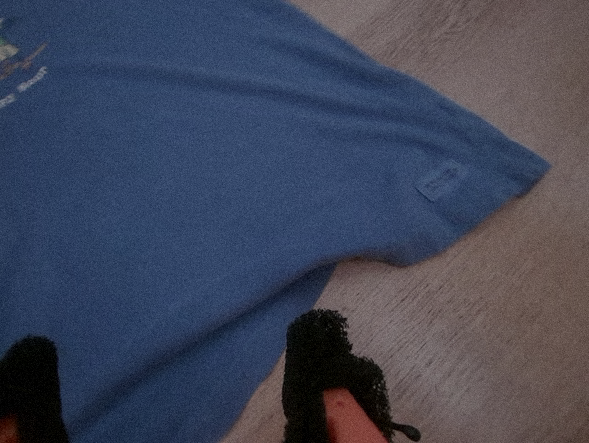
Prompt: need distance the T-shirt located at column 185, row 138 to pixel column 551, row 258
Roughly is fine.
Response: 25 centimeters.

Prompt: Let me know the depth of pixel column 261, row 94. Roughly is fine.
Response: 24 centimeters.

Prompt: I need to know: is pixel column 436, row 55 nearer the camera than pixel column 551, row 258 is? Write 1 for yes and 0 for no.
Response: 0

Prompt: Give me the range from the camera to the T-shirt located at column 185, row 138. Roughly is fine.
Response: 23 centimeters.

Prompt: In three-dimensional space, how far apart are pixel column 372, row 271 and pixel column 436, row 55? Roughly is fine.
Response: 18 centimeters.

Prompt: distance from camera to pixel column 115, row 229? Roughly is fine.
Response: 21 centimeters.

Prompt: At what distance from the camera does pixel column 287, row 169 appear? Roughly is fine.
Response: 22 centimeters.

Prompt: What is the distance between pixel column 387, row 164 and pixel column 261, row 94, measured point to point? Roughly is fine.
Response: 11 centimeters.

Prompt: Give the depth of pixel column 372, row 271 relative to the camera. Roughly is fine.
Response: 19 centimeters.

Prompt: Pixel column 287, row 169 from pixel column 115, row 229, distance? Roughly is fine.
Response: 12 centimeters.

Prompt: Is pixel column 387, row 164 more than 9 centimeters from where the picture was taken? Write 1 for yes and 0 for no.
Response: 1

